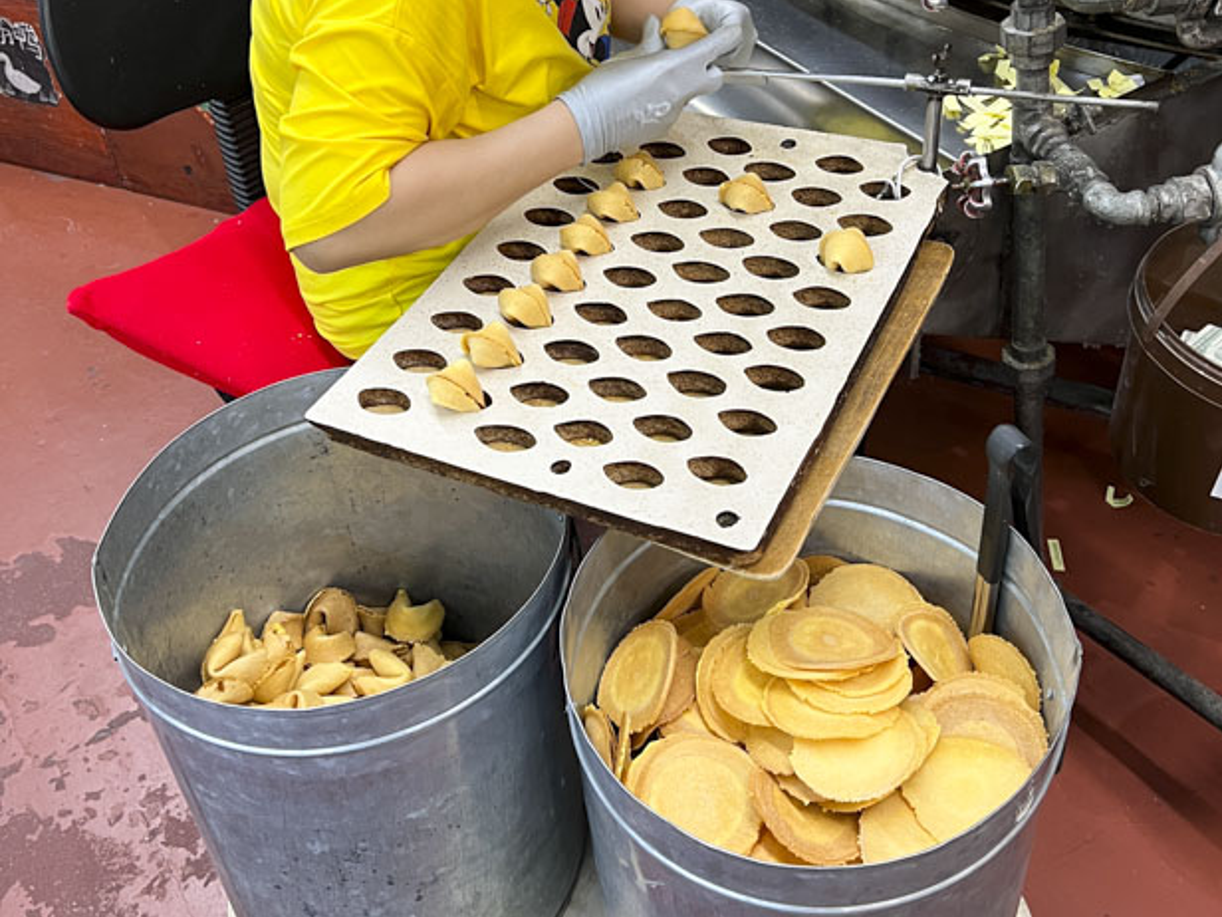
- So is the red cushion @ (215, 308) further from the camera than 94cm, would you say?
a) Yes
b) No
- a)
- What distance separates the tray with round holes @ (661, 336) from the camera?
a) 247cm
b) 1104cm
c) 522cm
d) 117cm
- d)
- Compare the depth of the point at (52, 499) and the bucket of flat wafers @ (818, 810); which is closer to the camera?
a) the bucket of flat wafers @ (818, 810)
b) the point at (52, 499)
- a)
- What distance separates the point at (250, 328) from the camera?
a) 233cm
b) 142cm
c) 87cm
- b)
- The point at (127, 94) — depth?
a) 282cm
b) 150cm
- b)
- How far off is the point at (127, 94) from the point at (250, 328)?
a) 48cm
b) 25cm
c) 13cm
- b)
- From where this photo was taken, how far away is the point at (8, 661)?
a) 169cm
b) 65cm
c) 105cm
d) 272cm
- a)
